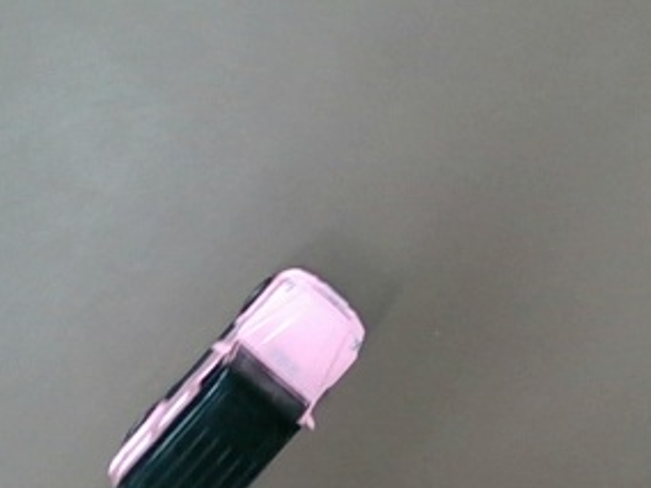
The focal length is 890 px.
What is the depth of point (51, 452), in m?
0.394
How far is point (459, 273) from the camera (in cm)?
40.7
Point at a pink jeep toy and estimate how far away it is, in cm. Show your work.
Location: (251, 402)
Endpoints: (191, 369), (280, 448)
Apparent size = √((280 − 191)² + (448 − 369)²) = 119 px
True size ≈ 5.2 cm
Depth = focal length × true size / apparent size = 890 × 5.2 / 119 = 38.9 cm
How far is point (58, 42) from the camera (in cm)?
36.3
